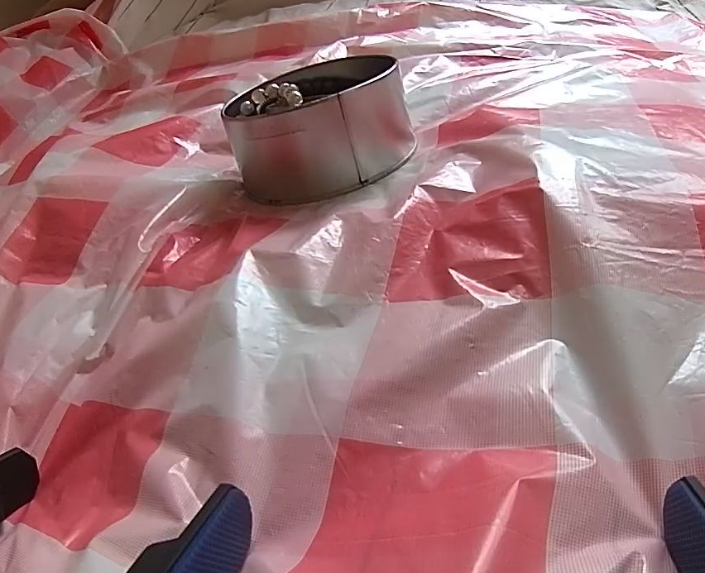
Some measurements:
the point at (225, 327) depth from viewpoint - 170 mm
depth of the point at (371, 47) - 396 mm
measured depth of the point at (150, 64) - 543 mm
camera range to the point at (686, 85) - 260 mm
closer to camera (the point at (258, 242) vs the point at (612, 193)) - The point at (612, 193)
